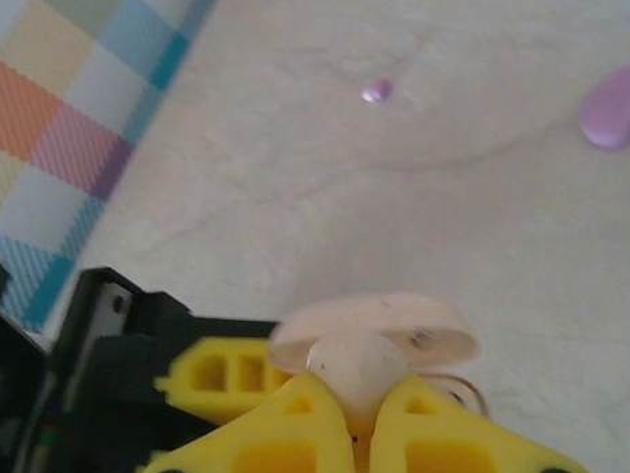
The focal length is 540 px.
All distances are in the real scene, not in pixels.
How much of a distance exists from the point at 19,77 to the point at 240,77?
253 millimetres

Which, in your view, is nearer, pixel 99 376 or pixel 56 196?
pixel 99 376

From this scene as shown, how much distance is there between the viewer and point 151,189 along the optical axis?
63.1 centimetres

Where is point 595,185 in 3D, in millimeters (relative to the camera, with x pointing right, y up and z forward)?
(196, 35, 361)

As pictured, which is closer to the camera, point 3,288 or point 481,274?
point 3,288

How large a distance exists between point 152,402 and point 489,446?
0.106 meters

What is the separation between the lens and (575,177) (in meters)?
0.371

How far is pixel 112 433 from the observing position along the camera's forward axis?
0.517 ft

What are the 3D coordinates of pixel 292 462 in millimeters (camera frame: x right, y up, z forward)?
(-3, -30, 73)

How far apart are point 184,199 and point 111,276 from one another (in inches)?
16.54

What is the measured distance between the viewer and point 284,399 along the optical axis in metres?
0.084

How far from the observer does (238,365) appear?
0.505 ft

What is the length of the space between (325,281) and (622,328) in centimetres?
22.5

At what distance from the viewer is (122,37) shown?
714mm

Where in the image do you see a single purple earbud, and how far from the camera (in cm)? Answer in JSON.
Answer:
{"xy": [377, 89], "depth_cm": 49.1}

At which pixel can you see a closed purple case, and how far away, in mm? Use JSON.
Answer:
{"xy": [622, 106], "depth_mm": 346}

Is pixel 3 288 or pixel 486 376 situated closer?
pixel 3 288

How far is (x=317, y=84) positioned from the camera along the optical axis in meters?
0.551

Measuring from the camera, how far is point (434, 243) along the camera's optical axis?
413 millimetres
